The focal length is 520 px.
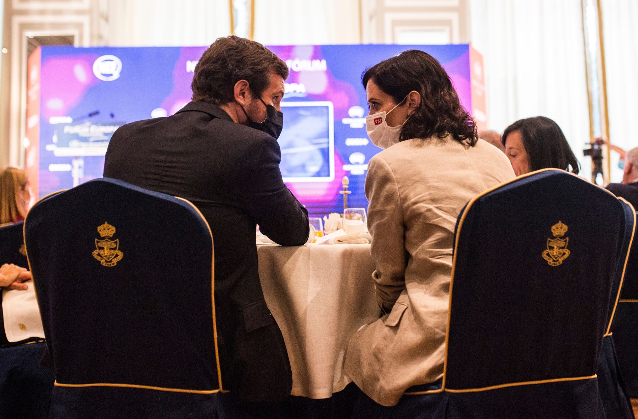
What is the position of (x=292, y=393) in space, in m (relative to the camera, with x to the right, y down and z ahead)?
(-0.07, 0.48, 1.35)

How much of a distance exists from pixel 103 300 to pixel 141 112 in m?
3.98

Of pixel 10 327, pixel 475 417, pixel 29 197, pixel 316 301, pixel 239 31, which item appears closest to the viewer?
pixel 475 417

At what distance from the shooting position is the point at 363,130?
184 inches

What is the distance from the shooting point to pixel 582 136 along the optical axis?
5.65 metres

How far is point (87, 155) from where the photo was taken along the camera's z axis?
15.1ft

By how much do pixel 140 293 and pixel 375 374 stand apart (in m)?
0.52

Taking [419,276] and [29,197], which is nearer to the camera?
[419,276]

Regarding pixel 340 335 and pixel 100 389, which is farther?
pixel 340 335

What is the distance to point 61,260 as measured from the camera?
100 centimetres

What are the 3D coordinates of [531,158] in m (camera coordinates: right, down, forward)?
(0.91, -0.22, 2.23)

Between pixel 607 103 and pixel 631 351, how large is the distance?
4.17 metres

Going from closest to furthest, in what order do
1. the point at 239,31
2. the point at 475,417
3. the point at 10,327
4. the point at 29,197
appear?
1. the point at 475,417
2. the point at 10,327
3. the point at 29,197
4. the point at 239,31

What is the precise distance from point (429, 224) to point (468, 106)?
390 cm

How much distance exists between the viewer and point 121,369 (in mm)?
1040

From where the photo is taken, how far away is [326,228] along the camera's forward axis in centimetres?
186

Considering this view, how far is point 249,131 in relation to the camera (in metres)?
1.22

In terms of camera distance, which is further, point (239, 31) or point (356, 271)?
point (239, 31)

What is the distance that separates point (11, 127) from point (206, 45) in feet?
6.92

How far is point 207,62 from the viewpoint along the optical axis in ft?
4.85

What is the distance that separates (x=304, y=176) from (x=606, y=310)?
12.3 feet

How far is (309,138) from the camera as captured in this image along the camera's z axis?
185 inches

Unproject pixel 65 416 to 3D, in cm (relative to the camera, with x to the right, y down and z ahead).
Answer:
(-51, 41, 104)
